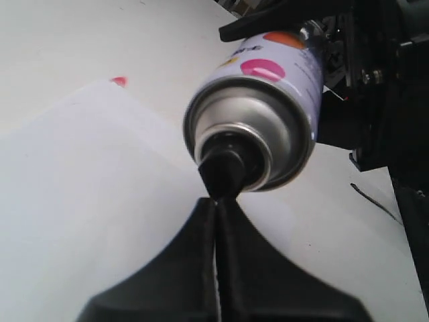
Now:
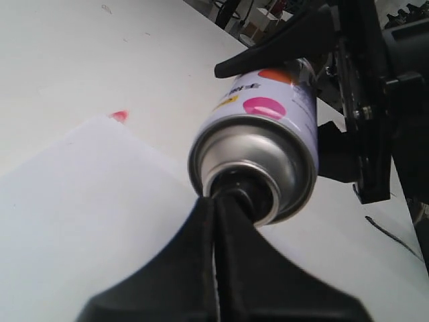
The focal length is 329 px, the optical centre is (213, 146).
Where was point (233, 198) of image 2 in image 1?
moved
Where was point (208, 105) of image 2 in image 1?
[204, 75]
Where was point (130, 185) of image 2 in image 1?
[132, 145]
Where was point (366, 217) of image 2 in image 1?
[351, 184]
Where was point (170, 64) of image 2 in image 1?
[166, 34]
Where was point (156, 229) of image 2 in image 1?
[158, 185]
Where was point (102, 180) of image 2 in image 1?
[105, 139]
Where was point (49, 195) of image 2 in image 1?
[58, 150]
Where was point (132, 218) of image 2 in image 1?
[135, 174]
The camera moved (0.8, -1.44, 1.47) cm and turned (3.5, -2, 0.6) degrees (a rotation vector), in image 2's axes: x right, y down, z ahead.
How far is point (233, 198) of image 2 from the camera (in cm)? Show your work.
Match in image 1: it moved, so can't triangulate
Depth by eye ≈ 11.4 cm
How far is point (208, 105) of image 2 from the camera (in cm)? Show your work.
Match in image 1: (204, 75)
Lens distortion: small
Corrected for the turn = (204, 75) rotated by (-3.5, 2, -0.6) degrees = (215, 96)
Parallax in y = 96 - 105 = -9 px, too small to triangulate
Depth by eye ≈ 43.3 cm
